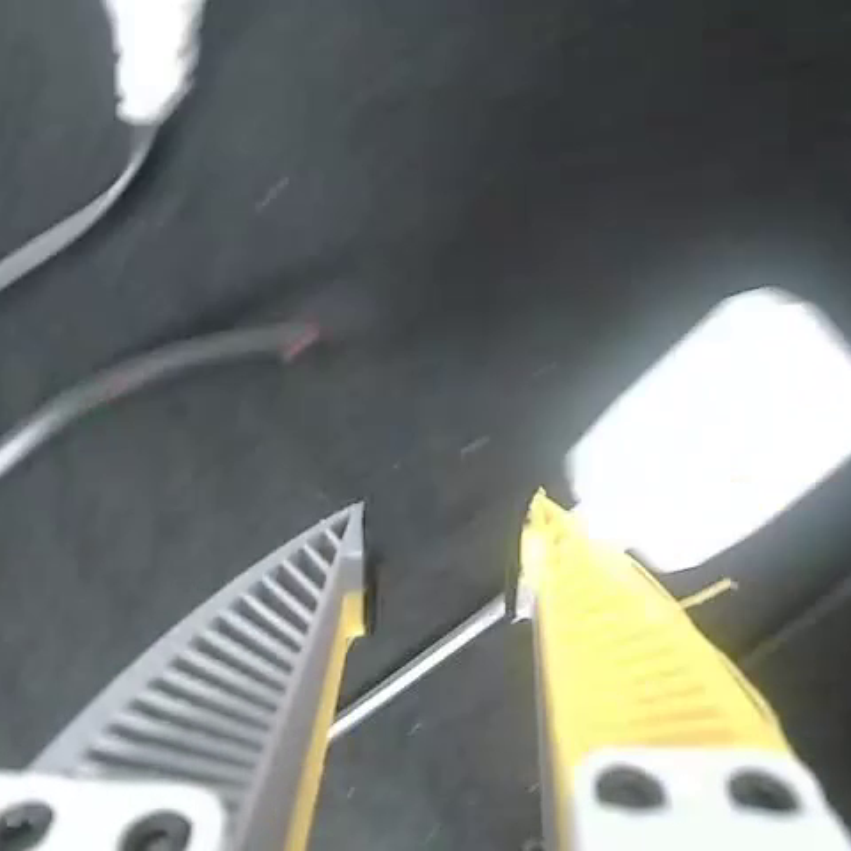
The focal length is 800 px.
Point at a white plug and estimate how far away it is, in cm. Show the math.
Location: (153, 31)
Opposite edges: (117, 62), (195, 62)
Span in the image = 195 - 117 = 78 px
True span ≈ 1.4 cm
Distance = focal length × true span / span in the image = 800 × 1.4 / 78 = 14.4 cm
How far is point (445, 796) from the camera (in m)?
0.19
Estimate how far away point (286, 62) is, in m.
0.15
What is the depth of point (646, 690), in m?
0.09
